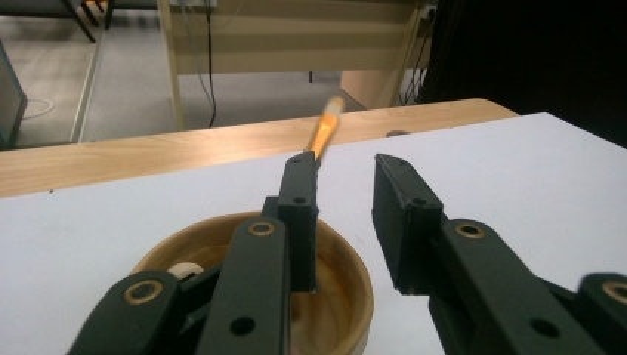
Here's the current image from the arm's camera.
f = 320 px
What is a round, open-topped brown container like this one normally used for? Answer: Holding food or small items
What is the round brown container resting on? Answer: It is resting on a white surface on the table.
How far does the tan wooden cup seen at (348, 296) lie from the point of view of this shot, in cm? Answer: 11.5 cm
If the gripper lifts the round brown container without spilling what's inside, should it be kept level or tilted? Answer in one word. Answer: Level
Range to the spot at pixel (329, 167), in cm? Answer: 29.2 cm
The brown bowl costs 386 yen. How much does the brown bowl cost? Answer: 386 yen
